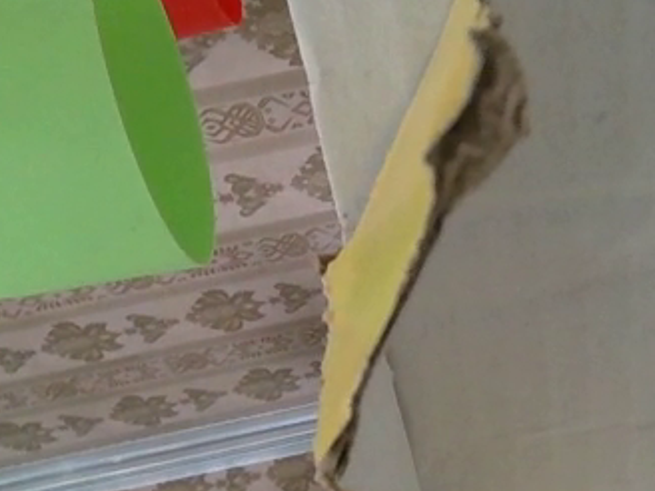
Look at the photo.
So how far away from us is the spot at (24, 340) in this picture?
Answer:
732 mm
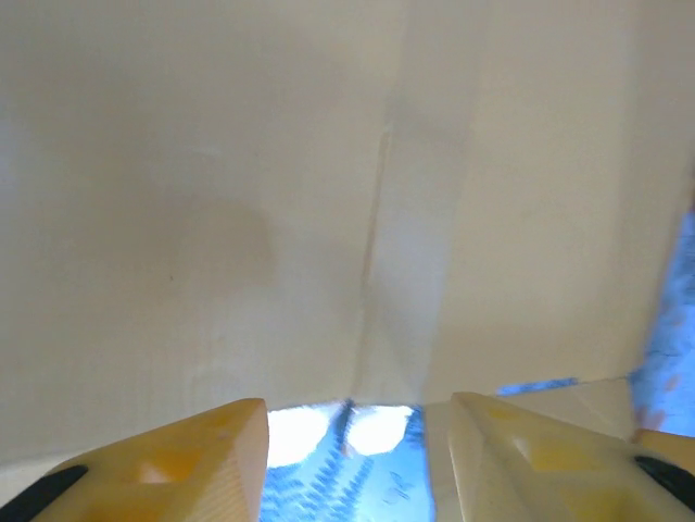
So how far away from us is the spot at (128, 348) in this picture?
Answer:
120 mm
